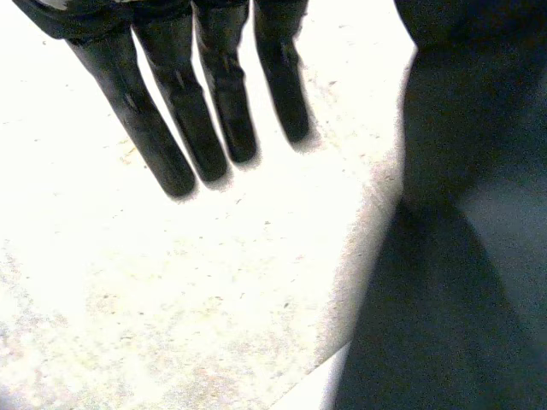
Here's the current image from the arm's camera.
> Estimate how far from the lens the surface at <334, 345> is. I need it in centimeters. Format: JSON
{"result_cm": 47.5}
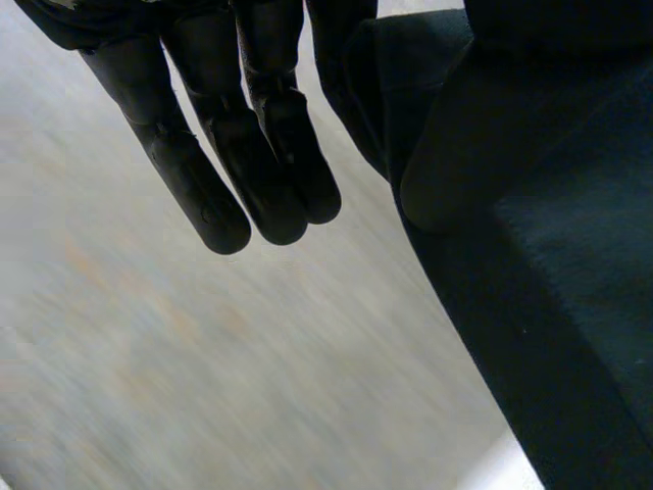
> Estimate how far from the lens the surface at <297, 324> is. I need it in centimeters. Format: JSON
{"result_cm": 55.9}
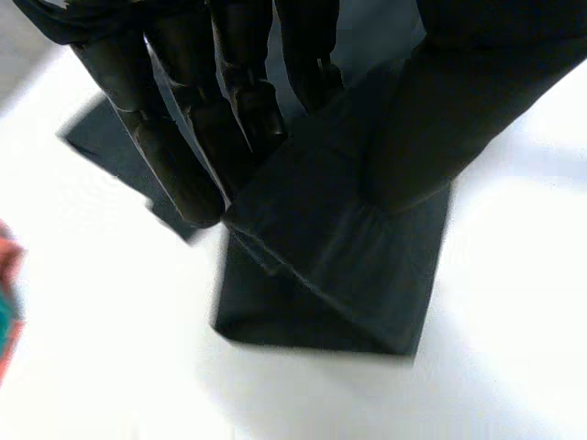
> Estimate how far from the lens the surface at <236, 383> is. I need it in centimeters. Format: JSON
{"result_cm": 22.1}
